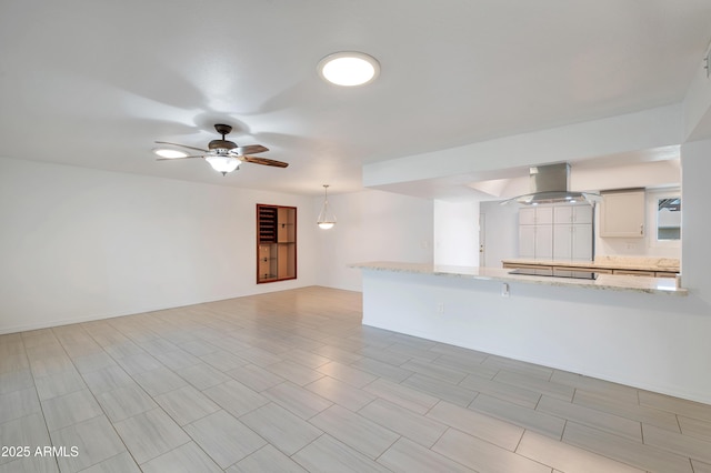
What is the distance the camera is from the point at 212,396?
243 centimetres

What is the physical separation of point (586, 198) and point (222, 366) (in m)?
3.99

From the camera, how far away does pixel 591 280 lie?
112 inches

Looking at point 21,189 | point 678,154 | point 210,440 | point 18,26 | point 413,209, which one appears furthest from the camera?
point 413,209

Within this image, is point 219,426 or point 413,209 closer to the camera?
point 219,426

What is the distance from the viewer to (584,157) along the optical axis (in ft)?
8.66

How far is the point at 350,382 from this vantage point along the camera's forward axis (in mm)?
2648

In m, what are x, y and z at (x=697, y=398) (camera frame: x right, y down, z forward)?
(2.66, 1.26, 2.33)

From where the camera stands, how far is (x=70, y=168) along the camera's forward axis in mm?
4441

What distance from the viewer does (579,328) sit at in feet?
9.27

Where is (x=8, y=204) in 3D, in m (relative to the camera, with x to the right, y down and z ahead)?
(-4.65, -0.42, 3.99)

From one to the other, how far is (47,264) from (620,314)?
6.96 metres

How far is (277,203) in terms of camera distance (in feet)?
23.5

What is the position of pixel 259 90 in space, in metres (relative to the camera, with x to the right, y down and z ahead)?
(-0.67, -1.02, 2.07)

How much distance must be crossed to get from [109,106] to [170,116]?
41cm

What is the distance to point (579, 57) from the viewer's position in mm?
1694

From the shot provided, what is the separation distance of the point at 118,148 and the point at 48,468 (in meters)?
3.16

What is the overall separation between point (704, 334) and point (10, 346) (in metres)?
6.93

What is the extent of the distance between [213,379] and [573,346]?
339 centimetres

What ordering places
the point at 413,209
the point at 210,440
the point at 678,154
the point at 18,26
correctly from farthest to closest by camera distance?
the point at 413,209 > the point at 678,154 > the point at 210,440 > the point at 18,26

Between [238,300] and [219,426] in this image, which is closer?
[219,426]

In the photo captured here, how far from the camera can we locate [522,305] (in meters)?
3.12

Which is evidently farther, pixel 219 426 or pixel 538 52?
pixel 219 426
